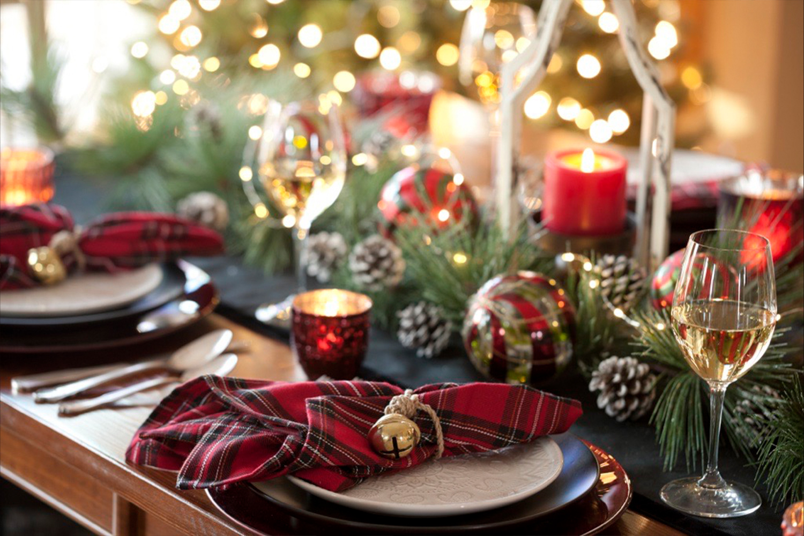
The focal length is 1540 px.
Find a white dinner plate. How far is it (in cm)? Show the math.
Location: (454, 483)
Edge pixels: (257, 485), (563, 463)
Apparent size = √((563 − 257)² + (485 − 463)²) = 307 px
Physical size ≈ 20.6 cm
Distance = focal length × physical size / apparent size = 1540 × 20.6 / 307 = 103.3 cm
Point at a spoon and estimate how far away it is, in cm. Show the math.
Location: (172, 365)
Edge pixels: (34, 399), (230, 341)
Apparent size = √((230 − 34)² + (399 − 341)²) = 204 px
Physical size ≈ 17.2 cm
Distance = focal length × physical size / apparent size = 1540 × 17.2 / 204 = 129.8 cm
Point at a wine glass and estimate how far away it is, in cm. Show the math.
Location: (721, 347)
Edge pixels: (709, 516), (731, 231)
Apparent size = √((731 − 709)² + (516 − 231)²) = 286 px
Physical size ≈ 19.2 cm
Distance = focal length × physical size / apparent size = 1540 × 19.2 / 286 = 103.4 cm
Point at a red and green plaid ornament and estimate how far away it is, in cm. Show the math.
Location: (519, 328)
Edge pixels: (485, 374), (555, 280)
Apparent size = √((555 − 485)² + (374 − 280)²) = 117 px
Physical size ≈ 9.4 cm
Distance = focal length × physical size / apparent size = 1540 × 9.4 / 117 = 123.7 cm
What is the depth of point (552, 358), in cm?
123.8
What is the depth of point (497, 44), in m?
1.731
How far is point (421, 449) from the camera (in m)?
1.059
